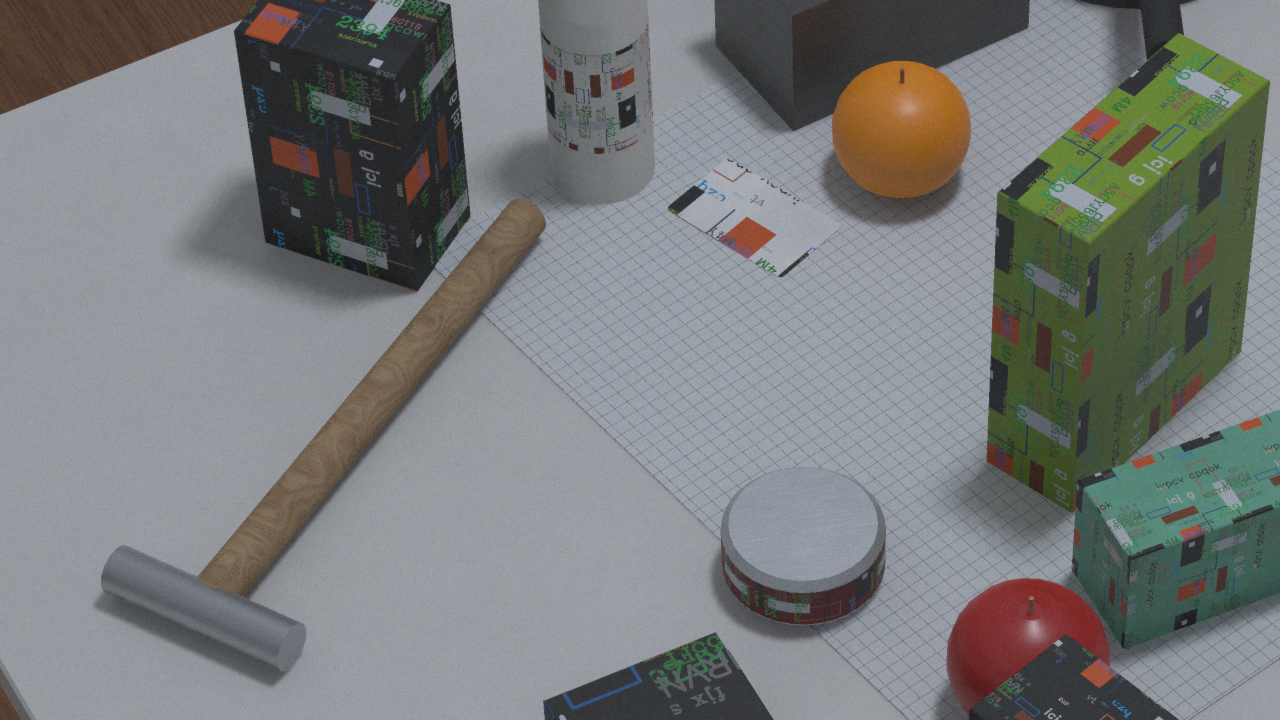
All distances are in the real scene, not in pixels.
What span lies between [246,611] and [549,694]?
161mm

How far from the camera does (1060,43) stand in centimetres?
234.8

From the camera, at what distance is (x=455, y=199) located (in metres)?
2.239

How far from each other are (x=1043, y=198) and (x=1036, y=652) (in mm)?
224

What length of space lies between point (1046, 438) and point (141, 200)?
557 millimetres

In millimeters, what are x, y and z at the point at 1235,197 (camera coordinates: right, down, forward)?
(308, -84, 2064)

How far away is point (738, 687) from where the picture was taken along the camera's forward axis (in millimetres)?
1983

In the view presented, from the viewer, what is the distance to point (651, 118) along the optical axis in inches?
88.73

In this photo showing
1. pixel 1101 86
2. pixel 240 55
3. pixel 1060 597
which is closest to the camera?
pixel 1060 597

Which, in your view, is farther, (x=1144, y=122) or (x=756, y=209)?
(x=756, y=209)

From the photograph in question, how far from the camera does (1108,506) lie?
6.585ft

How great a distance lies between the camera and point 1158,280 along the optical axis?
2039 millimetres

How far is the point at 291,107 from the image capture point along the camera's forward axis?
2.165 metres

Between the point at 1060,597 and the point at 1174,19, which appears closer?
the point at 1060,597

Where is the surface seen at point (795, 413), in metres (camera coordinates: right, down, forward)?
(0.084, 0.029, 2.155)

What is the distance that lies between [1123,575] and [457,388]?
39.6 cm

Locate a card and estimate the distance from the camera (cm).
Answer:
[754,218], 225.7 cm

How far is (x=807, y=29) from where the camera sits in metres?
2.253
